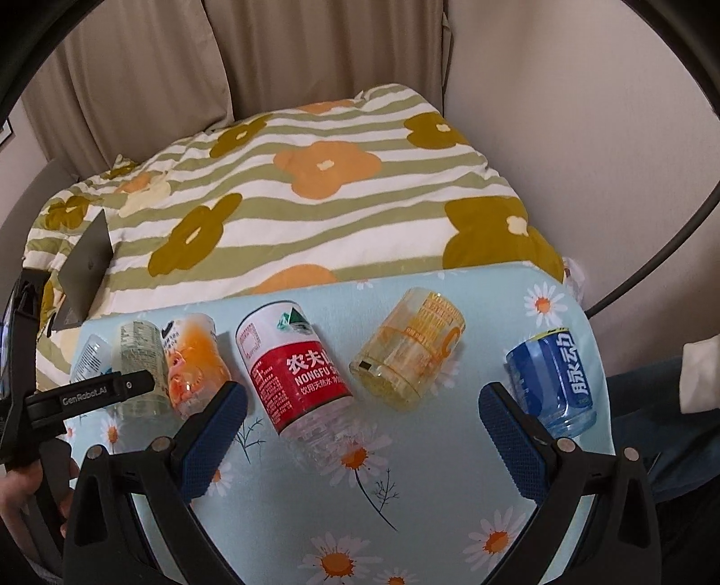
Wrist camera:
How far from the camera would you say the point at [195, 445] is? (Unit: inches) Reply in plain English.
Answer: 2.6 in or so.
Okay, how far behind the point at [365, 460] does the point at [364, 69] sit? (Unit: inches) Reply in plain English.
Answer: The gap is 30.9 in.
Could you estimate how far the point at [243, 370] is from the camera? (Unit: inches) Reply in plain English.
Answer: 9.5 in from the camera.
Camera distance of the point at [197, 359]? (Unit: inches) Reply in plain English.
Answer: It's 7.6 in away.
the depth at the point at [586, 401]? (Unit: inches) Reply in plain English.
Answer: Roughly 5.9 in.
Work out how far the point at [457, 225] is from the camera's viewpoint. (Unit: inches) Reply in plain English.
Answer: Looks like 16.9 in.
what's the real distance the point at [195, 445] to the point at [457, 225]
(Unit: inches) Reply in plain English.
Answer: My estimate is 18.0 in.
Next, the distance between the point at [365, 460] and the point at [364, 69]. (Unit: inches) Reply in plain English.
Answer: They're about 59.6 in apart.
